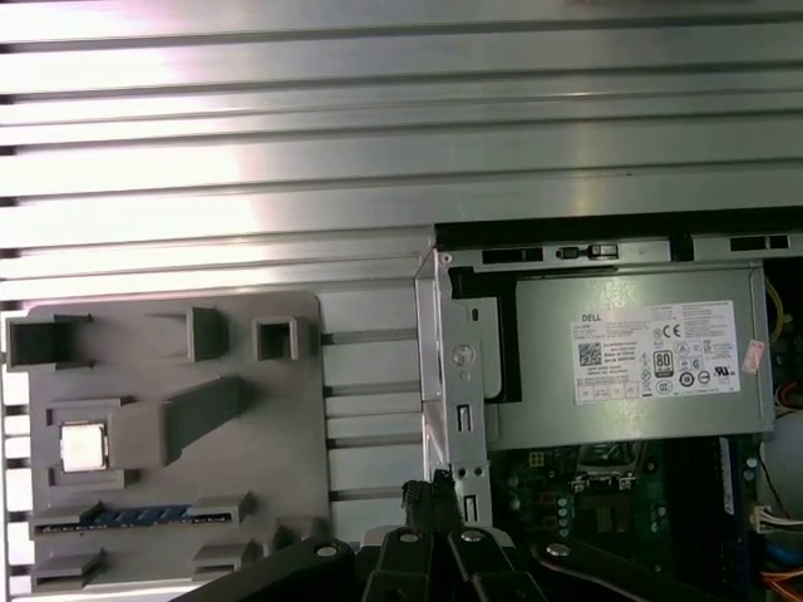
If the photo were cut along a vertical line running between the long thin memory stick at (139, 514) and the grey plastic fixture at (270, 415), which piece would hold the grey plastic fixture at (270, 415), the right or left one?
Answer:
Right
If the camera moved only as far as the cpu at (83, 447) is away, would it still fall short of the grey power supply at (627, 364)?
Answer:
No
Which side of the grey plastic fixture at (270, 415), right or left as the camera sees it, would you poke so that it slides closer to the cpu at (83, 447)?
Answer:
Right
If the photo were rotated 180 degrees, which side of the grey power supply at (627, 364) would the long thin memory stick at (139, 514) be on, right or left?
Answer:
Right
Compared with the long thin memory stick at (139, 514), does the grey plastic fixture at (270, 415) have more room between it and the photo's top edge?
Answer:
No
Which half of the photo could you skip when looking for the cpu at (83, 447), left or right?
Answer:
Right
